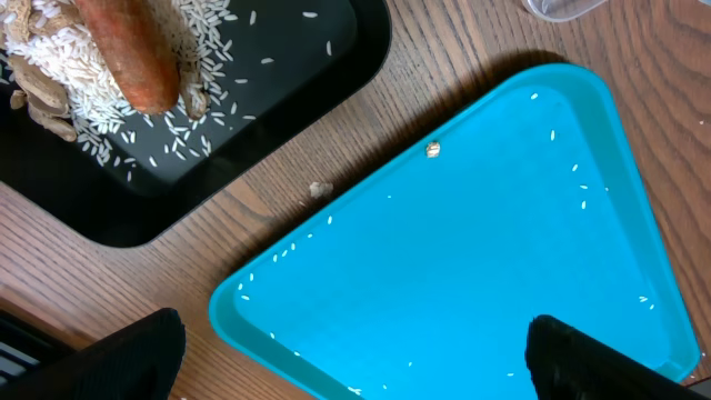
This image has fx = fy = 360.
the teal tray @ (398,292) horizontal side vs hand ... right
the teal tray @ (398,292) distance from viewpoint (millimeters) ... 282
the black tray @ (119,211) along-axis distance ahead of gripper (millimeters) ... 110
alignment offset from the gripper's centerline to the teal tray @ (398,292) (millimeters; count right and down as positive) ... 33, 116
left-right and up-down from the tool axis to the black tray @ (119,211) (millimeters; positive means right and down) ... -135, 23
